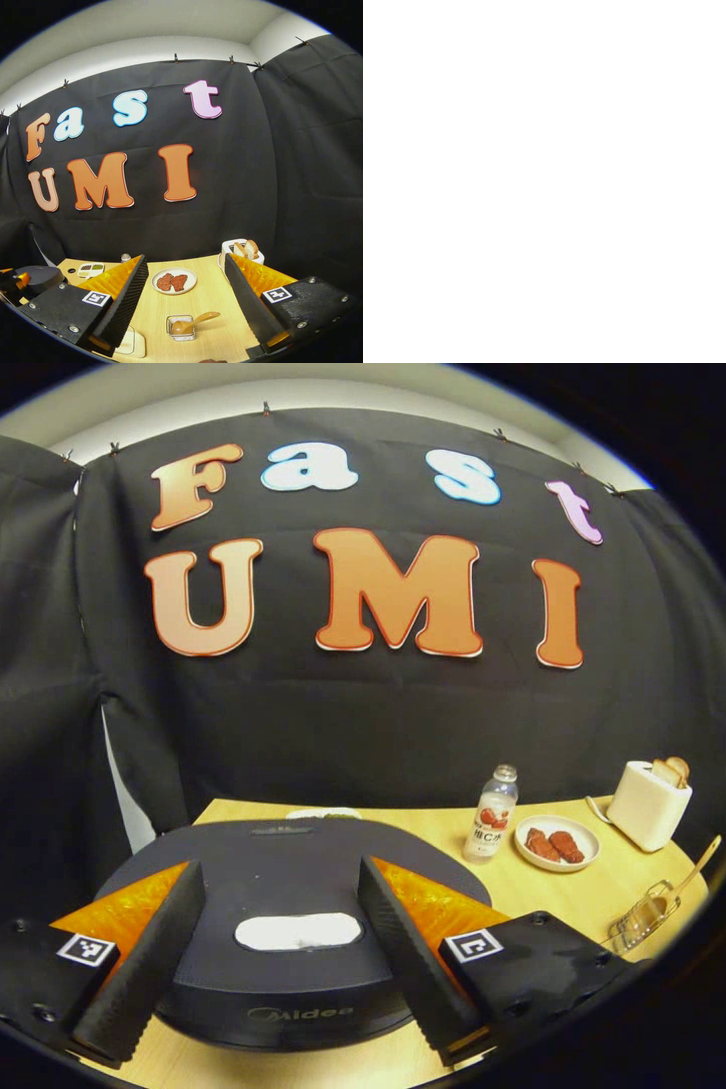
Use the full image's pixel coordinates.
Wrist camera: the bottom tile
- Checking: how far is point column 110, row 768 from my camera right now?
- 733 mm
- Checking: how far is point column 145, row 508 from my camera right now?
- 526 mm
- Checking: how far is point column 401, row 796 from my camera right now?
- 743 mm
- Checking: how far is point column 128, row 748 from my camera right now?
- 758 mm
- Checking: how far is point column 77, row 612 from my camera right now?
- 571 mm
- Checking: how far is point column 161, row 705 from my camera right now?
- 761 mm
